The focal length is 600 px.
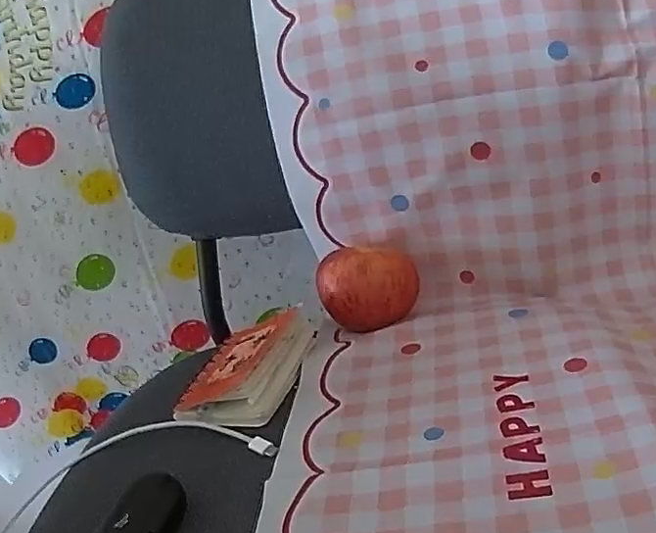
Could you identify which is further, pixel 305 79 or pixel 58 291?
pixel 58 291

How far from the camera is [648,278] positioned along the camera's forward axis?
1.540ft

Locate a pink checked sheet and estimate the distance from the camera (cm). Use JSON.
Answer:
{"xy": [645, 402], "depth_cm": 29.8}

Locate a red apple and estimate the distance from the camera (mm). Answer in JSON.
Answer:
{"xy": [366, 288], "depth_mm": 466}

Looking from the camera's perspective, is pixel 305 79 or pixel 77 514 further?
pixel 305 79

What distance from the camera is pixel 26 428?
0.752 m

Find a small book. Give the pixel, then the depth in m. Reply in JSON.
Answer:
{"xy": [249, 374], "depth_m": 0.408}

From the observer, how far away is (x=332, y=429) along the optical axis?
0.372 m

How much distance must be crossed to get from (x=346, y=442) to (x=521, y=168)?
24.8cm

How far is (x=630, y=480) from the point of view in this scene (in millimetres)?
253

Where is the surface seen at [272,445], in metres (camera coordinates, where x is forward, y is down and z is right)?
(0.368, 0.109, -0.037)

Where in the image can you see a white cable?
(203, 425)

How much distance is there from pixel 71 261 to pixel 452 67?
46.9cm

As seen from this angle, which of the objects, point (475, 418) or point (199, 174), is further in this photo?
point (199, 174)

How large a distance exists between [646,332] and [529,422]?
0.141 m

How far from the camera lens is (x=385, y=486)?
12.15 inches

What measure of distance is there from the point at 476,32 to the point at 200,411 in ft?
1.106

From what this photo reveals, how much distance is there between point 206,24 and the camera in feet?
1.584

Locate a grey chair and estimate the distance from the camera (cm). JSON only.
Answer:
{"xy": [177, 98], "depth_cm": 49.6}

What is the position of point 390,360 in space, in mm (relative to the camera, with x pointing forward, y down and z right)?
(432, 68, 45)

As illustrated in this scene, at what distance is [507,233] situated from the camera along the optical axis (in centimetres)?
47.9

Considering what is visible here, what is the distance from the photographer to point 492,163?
0.455 meters
